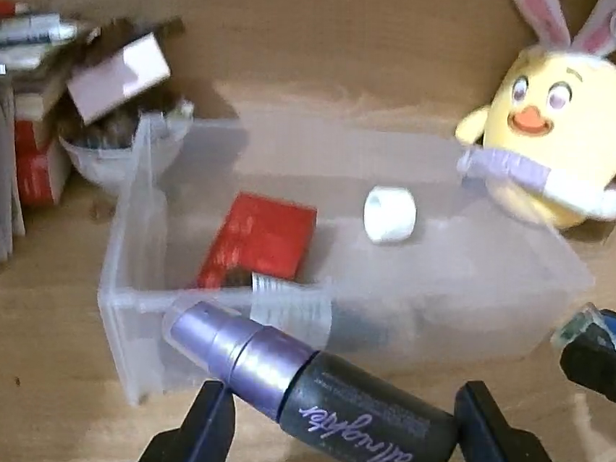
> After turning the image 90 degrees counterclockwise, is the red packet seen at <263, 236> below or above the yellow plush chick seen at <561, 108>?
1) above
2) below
2) below
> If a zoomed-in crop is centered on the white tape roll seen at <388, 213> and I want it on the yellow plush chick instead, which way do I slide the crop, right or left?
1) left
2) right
2) right
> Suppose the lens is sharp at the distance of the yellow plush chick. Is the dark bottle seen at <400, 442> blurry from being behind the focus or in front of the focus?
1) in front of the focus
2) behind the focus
1) in front of the focus
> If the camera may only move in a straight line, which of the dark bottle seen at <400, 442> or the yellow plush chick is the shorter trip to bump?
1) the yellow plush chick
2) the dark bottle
2) the dark bottle
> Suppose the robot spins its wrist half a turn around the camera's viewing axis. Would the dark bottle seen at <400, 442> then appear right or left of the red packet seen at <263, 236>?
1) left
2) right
1) left
